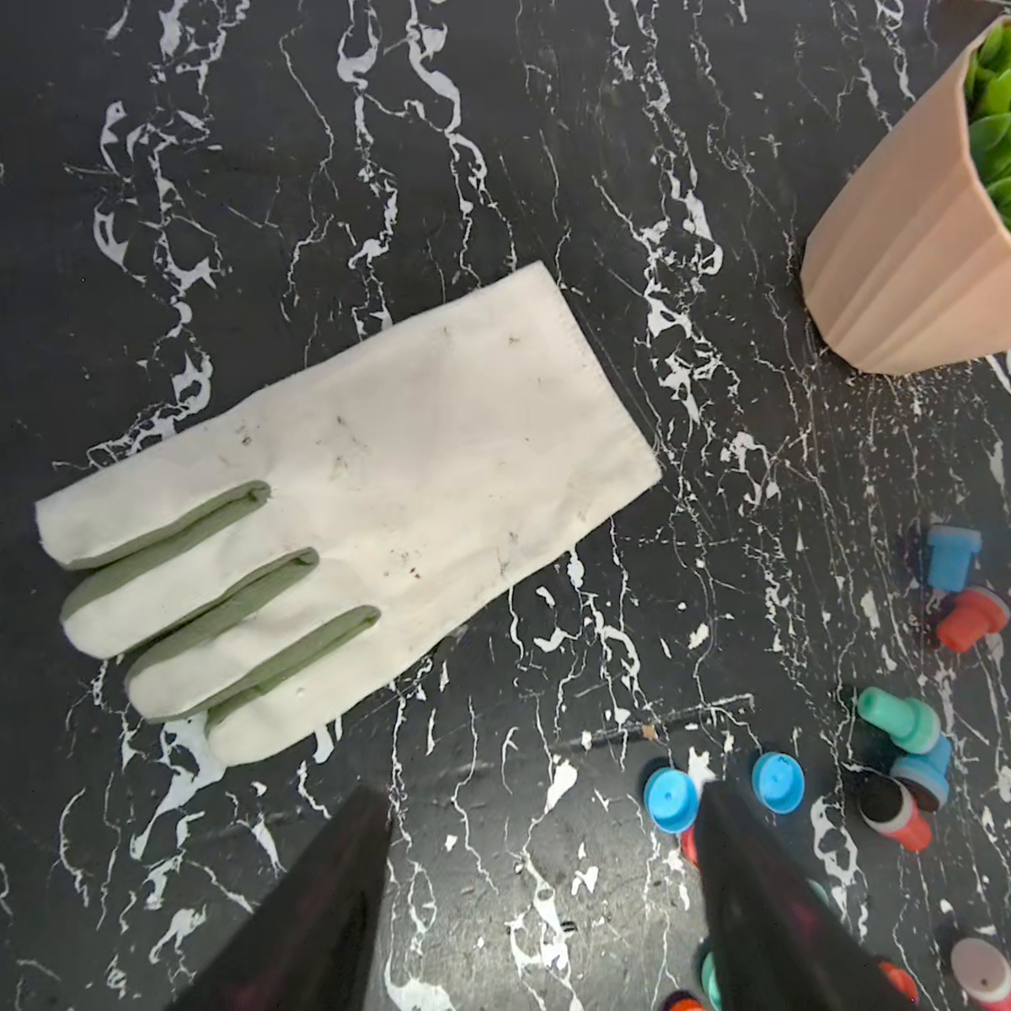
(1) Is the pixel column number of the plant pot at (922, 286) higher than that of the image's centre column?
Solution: Yes
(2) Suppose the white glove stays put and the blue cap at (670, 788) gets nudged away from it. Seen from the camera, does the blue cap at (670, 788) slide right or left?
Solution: Right
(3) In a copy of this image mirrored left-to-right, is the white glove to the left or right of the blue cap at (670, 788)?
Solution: Right
